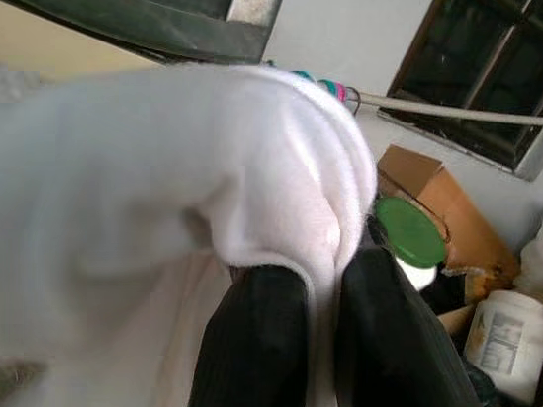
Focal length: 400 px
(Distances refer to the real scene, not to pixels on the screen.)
Question: what is distance between the point at x=250, y=1 and the point at x=54, y=40
Answer: 9.6 inches.

Question: quick q: the point at x=478, y=236 under 24 inches from the cam? Write 1 for yes and 0 for no.
Answer: 0

Question: What's the range from the camera to the point at x=102, y=7?
Answer: 18.6 inches.

Question: Please report the distance between the lens and the point at x=222, y=12.
Answer: 20.4 inches.

Question: Compare the depth of the point at x=54, y=40 and the point at x=282, y=295; which is closer to the camera?
Answer: The point at x=282, y=295.

Question: The point at x=539, y=322: more than 20 inches from the lens or not? Write 1 for yes and 0 for no.
Answer: 1

Question: In the actual world, the point at x=282, y=295 is how far from the point at x=539, y=322?
Answer: 38.3 inches.

Question: how about the point at x=250, y=1, is it farther than 30 inches from the camera
Write 1 for yes and 0 for no.
Answer: 0

